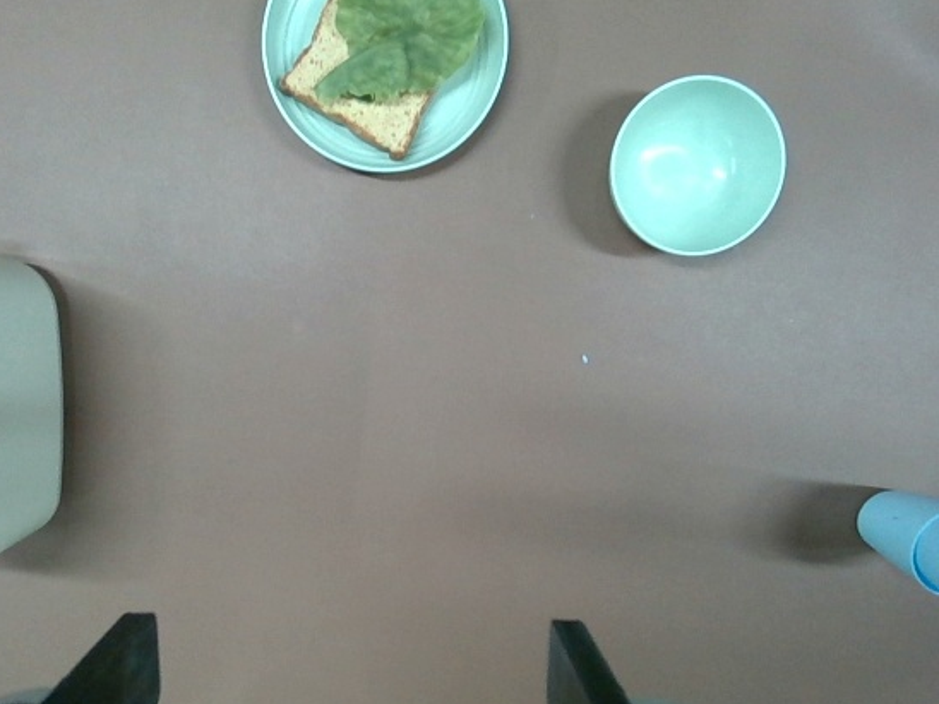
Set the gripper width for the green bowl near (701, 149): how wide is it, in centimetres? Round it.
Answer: About 13cm.
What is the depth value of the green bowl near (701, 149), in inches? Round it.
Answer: About 21in.
